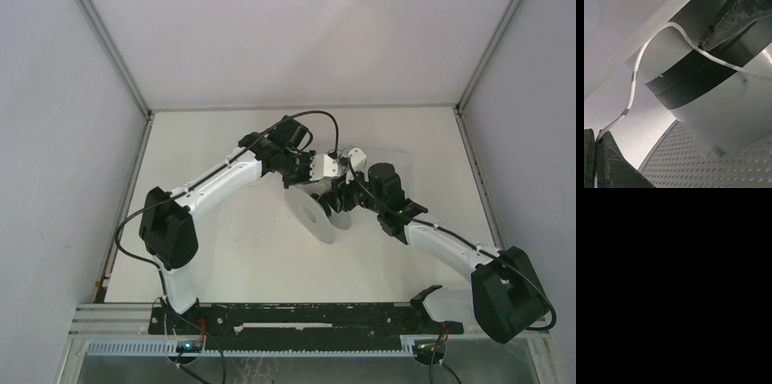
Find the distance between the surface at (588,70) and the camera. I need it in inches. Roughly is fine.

11

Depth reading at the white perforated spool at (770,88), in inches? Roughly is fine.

6

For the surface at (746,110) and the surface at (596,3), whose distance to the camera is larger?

surface at (596,3)

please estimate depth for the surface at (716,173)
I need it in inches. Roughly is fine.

6

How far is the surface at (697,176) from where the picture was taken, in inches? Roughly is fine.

7

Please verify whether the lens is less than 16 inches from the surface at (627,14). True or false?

true

